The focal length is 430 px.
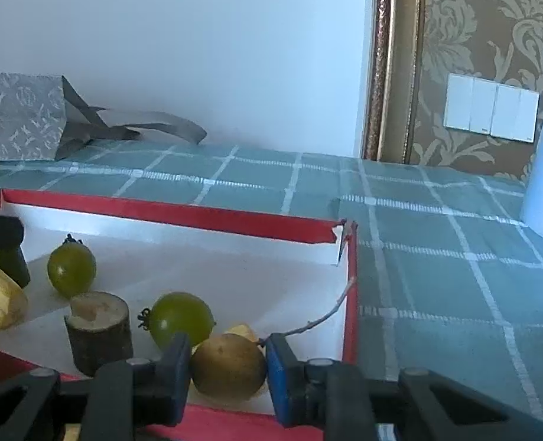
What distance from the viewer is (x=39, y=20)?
29.70 inches

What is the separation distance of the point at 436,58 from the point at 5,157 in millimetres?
660

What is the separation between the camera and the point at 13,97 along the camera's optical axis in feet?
1.674

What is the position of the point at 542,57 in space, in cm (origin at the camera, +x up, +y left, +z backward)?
(27.9, -47.1, -61.4)

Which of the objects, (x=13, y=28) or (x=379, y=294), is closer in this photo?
(x=379, y=294)

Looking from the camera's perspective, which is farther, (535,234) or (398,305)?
(535,234)

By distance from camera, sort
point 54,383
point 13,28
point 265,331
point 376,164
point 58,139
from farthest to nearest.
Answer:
point 13,28, point 376,164, point 58,139, point 265,331, point 54,383

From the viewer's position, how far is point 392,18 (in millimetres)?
616

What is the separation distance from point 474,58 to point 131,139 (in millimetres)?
571

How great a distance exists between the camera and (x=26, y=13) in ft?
2.457

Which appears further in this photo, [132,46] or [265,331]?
[132,46]

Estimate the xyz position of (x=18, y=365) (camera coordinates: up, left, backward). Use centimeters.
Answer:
(-6.7, 11.6, -17.1)

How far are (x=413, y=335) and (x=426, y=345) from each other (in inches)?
0.52

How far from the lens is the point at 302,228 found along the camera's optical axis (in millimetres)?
336

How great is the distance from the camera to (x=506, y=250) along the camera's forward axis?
397mm

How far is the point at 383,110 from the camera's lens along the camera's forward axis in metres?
0.671

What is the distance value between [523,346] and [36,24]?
37.93 inches

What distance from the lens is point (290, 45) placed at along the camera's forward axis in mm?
744

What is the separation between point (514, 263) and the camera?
0.373 meters

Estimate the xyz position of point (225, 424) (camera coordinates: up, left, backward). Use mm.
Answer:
(-82, 17, -164)

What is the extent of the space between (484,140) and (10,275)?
0.706m

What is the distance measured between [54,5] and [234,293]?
781mm

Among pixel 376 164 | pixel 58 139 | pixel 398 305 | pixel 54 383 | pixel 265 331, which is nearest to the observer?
pixel 54 383
